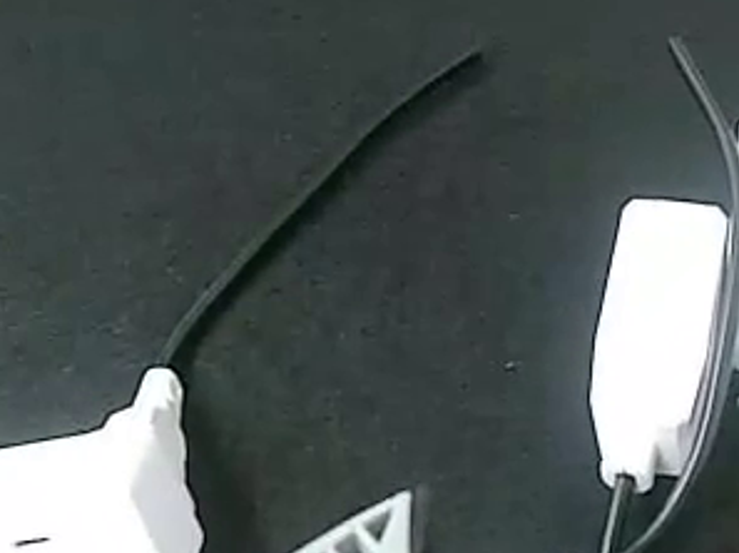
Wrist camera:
[request] Report the depth value at the spot at (250, 501).
[reply] 239 millimeters
[request] Report the depth value at the spot at (516, 384).
[reply] 246 millimeters
[request] Report the depth value at the spot at (185, 467).
[reply] 248 millimeters
[request] Report the depth value at the spot at (105, 133).
[reply] 323 millimeters
[request] Report the depth value at the spot at (469, 173).
[reply] 290 millimeters
[request] Report the depth value at the spot at (327, 145).
[reply] 305 millimeters
[request] From the camera, how far is the spot at (478, 392)?
[reply] 246 millimeters
[request] How far from the spot at (185, 467) is the spot at (327, 145)?
[reply] 99 millimeters
